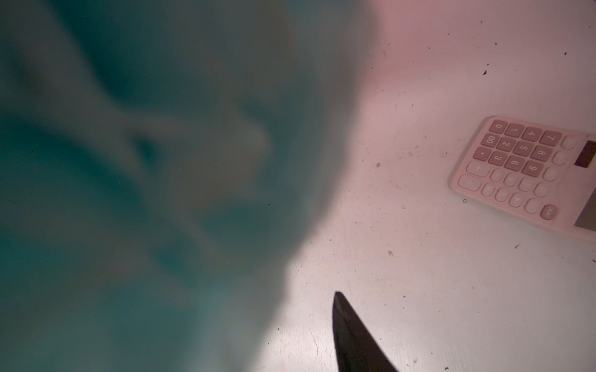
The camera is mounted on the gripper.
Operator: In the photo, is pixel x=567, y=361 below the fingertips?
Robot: Yes
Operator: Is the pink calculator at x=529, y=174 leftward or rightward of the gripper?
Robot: Right
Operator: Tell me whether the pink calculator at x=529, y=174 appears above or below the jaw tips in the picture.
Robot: Above
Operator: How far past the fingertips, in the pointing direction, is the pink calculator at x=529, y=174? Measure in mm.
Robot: 179 mm
